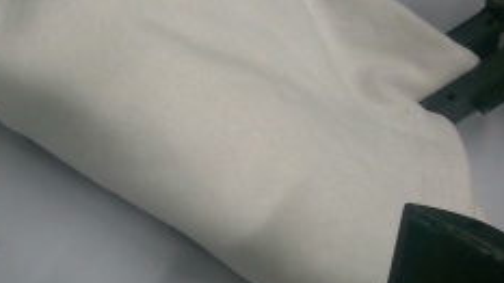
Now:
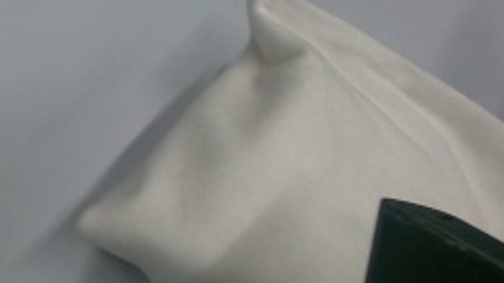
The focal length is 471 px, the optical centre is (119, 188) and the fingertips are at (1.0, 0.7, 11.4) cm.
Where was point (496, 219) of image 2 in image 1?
[347, 64]
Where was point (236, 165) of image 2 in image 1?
out of view
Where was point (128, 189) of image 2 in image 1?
out of view
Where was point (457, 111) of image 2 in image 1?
out of view
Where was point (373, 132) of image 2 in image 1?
out of view
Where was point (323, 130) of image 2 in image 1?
out of view
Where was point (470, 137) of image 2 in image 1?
out of view
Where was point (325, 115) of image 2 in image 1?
out of view
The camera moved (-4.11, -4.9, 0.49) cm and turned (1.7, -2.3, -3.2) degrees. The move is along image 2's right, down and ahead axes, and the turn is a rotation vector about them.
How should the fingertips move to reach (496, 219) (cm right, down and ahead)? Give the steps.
In image 1: (347, 64)
Lens distortion: small
Without the rotation = (347, 64) rotated by (-1.7, 2.3, 3.2) degrees = (375, 90)
Disparity in y = 90 − 219 = -129 px
Pixels from centre = 90 − 188 = -98 px
Depth = (focal length × move down − pixels from centre × move ahead) ÷ disparity = (471 × (-4.9) − (-98) × 0.49) ÷ (-129) = (-2307.9 − (-48.02)) ÷ (-129) = -2259.88 ÷ (-129) = 17.5 cm
Right of the camera ≈ 14.2 cm
Down from the camera ≈ 1.2 cm
Offset = (right, down, depth) − fingertips = (14.2, 1.2, 17.5) − (1.0, 0.7, 11.4) = (13.2, 0.5, 6.1) cm
Between the fingers? no
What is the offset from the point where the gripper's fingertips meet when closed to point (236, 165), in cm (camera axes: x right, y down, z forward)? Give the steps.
In image 1: out of view, so can't triangulate
Estimated depth ≈ 13.3 cm
Right of the camera = (x − centre x) × depth ÷ focal length = (236 − 119) × 13.3 ÷ 471 = 3.3 cm
Down from the camera = (y − centre y) × depth ÷ focal length = (165 − 188) × 13.3 ÷ 471 = -0.6 cm
Offset = (right, down, depth) − fingertips = (3.3, -0.6, 13.3) − (1.0, 0.7, 11.4) = (2.3, -1.3, 1.9) cm
Between the fingers? no
